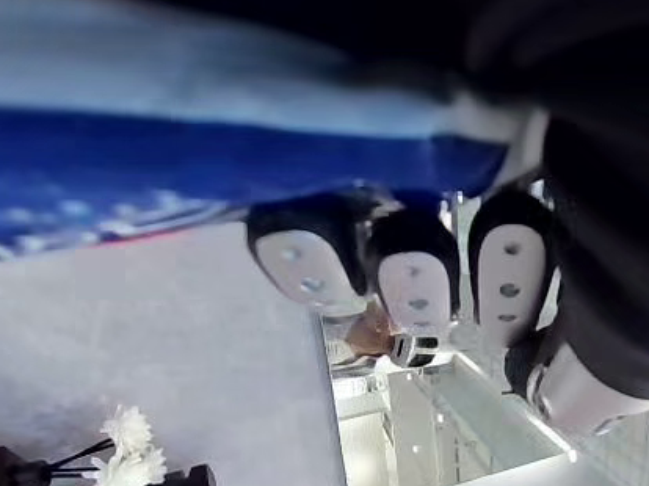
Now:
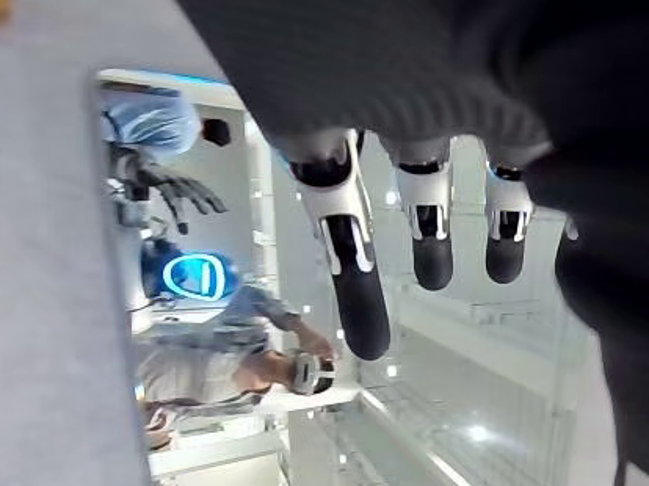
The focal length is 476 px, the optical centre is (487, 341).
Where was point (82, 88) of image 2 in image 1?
hidden
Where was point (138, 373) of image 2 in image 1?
[323, 327]
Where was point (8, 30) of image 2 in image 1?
hidden
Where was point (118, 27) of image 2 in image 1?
out of view
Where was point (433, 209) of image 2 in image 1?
moved
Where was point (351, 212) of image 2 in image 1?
moved
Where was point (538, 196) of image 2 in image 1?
on the gripper
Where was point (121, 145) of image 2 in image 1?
hidden
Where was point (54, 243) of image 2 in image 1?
hidden
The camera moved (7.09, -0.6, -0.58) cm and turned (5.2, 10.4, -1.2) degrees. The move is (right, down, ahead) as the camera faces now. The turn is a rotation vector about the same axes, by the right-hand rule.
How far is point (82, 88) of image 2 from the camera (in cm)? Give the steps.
Match in image 1: hidden, so can't triangulate
Depth by eye ≈ 35.0 cm
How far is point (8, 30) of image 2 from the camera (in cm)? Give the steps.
Match in image 1: hidden, so can't triangulate
Depth by eye ≈ 31.8 cm
